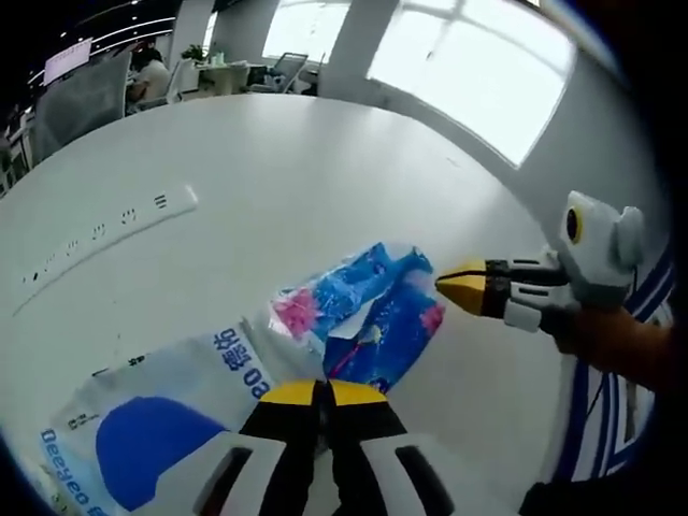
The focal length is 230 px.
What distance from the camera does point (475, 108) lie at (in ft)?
3.907

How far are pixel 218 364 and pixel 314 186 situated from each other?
0.761 ft

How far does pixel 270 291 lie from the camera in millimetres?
182

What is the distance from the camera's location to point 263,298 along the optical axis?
17.7 centimetres

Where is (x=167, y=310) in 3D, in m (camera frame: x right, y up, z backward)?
(-0.137, -0.031, -0.146)

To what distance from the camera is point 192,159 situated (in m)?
0.261

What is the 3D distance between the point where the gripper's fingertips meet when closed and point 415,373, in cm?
9.2

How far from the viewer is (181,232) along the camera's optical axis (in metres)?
0.190

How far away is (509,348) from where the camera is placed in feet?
0.706

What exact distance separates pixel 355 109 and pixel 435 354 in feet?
2.442

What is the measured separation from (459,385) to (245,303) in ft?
0.675

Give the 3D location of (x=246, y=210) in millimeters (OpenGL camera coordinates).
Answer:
(-96, 67, -227)

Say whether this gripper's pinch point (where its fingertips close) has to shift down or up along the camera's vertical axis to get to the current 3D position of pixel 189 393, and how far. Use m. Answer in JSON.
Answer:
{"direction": "down", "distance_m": 0.035}

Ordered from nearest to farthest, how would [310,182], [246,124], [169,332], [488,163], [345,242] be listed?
[169,332], [345,242], [310,182], [246,124], [488,163]

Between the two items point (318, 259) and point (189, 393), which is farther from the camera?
point (318, 259)

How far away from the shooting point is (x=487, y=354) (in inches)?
7.95

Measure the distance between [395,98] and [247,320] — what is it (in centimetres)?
229.2

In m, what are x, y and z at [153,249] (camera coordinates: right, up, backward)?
(-0.178, 0.022, -0.170)

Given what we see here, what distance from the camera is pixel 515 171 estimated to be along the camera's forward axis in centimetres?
116.7

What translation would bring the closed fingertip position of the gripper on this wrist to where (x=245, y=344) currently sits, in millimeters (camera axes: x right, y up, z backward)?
(-63, -3, -28)

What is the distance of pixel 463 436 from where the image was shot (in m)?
0.143

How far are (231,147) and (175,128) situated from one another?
0.664ft

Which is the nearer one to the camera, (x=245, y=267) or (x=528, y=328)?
(x=528, y=328)

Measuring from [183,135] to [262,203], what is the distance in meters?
0.282

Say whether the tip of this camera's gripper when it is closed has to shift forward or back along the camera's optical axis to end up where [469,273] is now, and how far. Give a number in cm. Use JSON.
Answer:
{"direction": "forward", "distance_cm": 3.9}

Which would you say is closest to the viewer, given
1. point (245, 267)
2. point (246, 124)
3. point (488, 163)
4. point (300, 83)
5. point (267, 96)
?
point (245, 267)
